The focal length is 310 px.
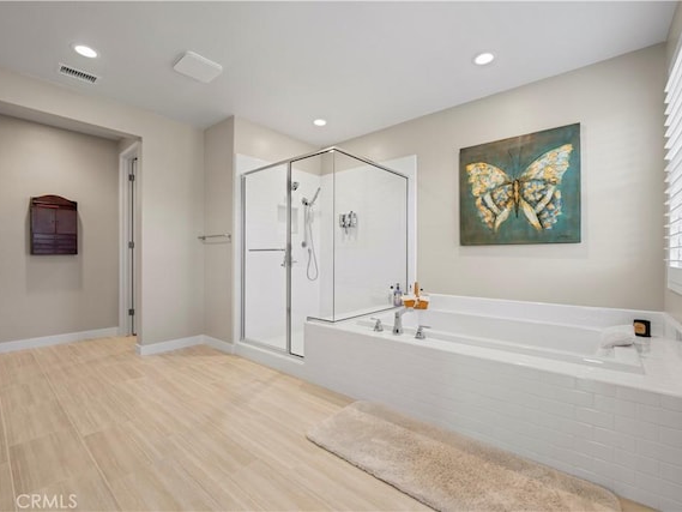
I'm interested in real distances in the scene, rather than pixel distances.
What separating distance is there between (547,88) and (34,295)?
5.49 metres

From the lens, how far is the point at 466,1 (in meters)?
1.79

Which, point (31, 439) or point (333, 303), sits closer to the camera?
point (31, 439)

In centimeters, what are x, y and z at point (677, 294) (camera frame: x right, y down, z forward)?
(197, 22, 178)

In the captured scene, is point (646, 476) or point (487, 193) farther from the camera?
point (487, 193)

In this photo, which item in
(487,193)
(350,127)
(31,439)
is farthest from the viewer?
(350,127)

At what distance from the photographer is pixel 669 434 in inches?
48.9

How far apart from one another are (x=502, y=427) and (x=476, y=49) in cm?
245

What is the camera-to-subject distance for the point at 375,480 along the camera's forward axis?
1.43m

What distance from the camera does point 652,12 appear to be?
1843 mm

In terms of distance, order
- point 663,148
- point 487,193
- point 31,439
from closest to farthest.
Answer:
1. point 31,439
2. point 663,148
3. point 487,193

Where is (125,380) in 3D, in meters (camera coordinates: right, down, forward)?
(-1.77, 1.02, 2.59)

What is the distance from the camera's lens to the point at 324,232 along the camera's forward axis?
10.3ft

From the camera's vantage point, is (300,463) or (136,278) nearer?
(300,463)

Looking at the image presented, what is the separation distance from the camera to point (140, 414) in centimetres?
204

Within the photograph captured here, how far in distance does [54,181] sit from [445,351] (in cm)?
452

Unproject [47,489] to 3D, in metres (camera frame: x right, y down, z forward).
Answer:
(-1.29, 1.03, 1.39)

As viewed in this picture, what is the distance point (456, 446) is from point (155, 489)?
1457 mm

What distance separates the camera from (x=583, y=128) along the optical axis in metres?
2.38

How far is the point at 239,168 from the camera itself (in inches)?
133

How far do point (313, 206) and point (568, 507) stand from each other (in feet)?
9.08

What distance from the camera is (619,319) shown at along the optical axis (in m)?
2.21

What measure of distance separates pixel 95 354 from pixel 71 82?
2.57m
